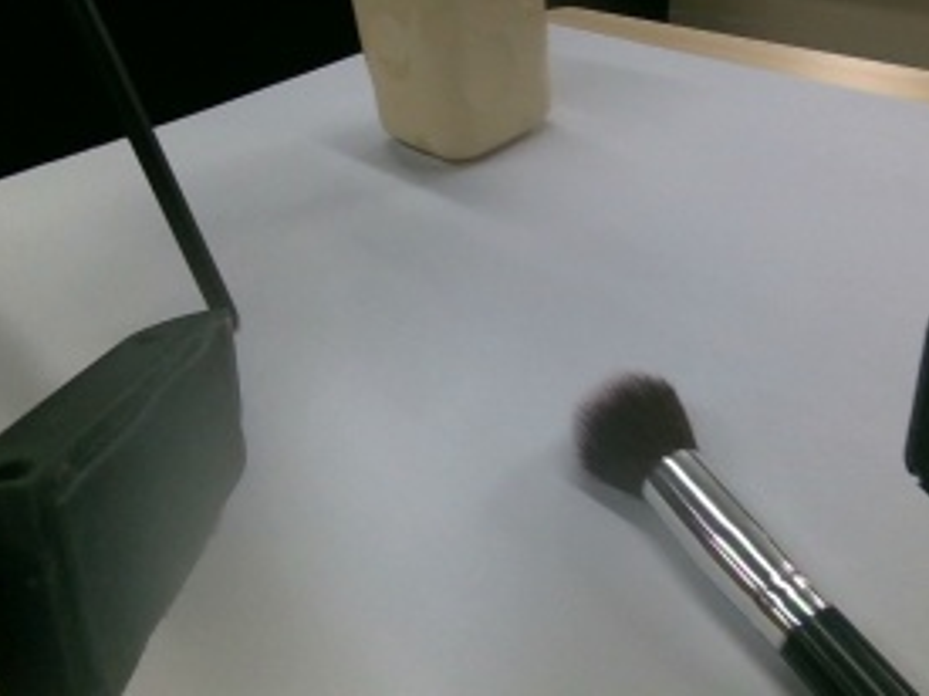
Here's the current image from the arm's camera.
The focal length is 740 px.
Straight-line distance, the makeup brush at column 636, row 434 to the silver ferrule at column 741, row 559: 42 mm.
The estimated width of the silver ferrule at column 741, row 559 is 17 mm.
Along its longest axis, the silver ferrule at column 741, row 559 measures 49 mm.
